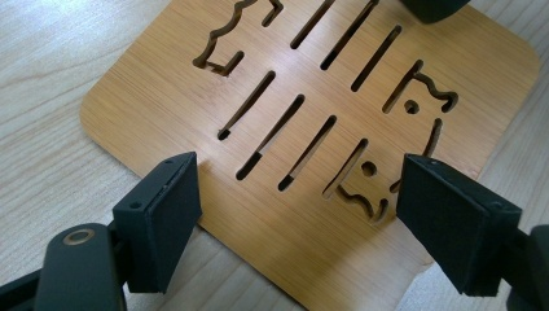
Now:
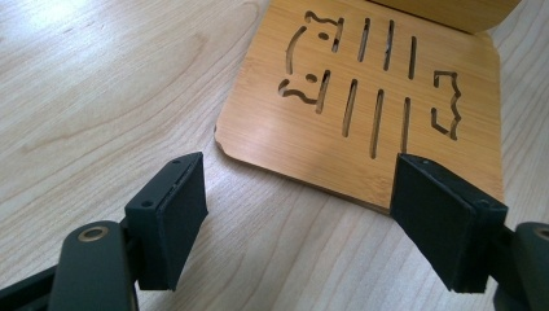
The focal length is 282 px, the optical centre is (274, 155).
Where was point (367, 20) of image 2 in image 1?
out of view
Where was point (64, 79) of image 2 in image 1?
[37, 17]
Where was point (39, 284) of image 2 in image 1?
on the gripper
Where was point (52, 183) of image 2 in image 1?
[24, 122]
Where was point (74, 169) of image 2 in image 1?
[47, 109]
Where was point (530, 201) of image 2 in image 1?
[526, 162]
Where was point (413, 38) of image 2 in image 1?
out of view
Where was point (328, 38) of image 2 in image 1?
out of view
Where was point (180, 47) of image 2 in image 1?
out of view
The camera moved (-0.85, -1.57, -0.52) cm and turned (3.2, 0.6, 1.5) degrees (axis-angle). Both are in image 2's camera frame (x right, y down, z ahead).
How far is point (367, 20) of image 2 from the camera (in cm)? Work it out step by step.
In image 1: out of view, so can't triangulate
Estimated depth ≈ 16.8 cm
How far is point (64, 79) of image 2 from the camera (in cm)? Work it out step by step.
In image 1: (37, 17)
Lens distortion: small
Corrected for the turn = (37, 17) rotated by (-3.2, -0.6, -1.5) degrees = (35, 41)
Shift in y = 41 - 79 = -38 px
Pixels from centre = 41 - 155 = -114 px
Depth = (focal length · move down - pixels from centre · move ahead) / shift = (282 · (-1.57) - (-114) · (-0.52)) / (-38) = (-442.74 - 59.28) / (-38) = -502.02 / (-38) = 13.2 cm
